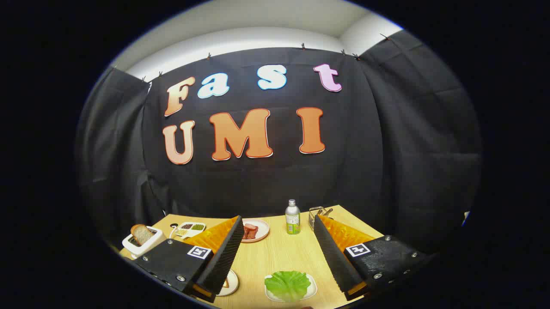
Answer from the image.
| depth at point column 245, row 58 | 735 millimeters |
| spatial distance point column 247, row 96 to point column 271, row 147 | 398 millimeters |
| point column 215, row 241 distance from lens | 84 millimeters |
| point column 382, row 208–point column 356, row 193 distance | 279 millimeters |
